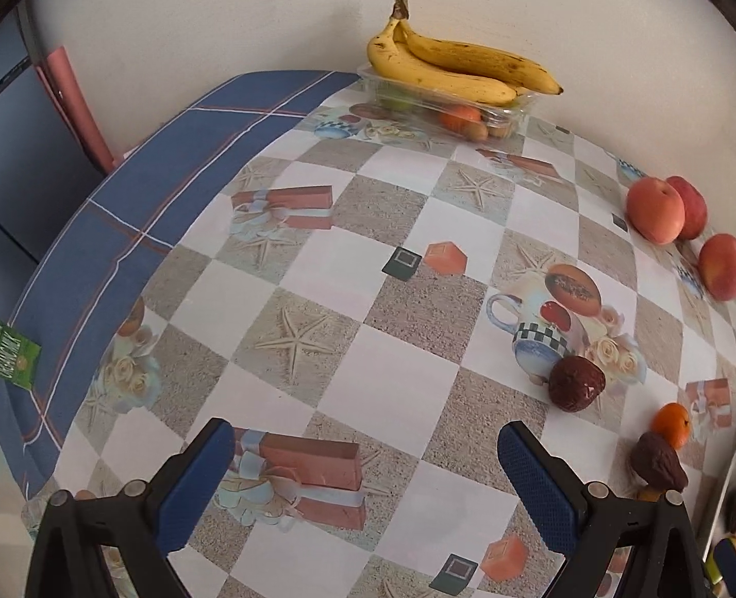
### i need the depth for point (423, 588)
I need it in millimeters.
116 millimeters

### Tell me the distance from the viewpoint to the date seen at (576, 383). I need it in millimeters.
146 millimeters

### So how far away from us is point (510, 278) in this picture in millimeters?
210 millimeters

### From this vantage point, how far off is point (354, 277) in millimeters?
213 millimeters

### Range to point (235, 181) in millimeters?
273 millimeters

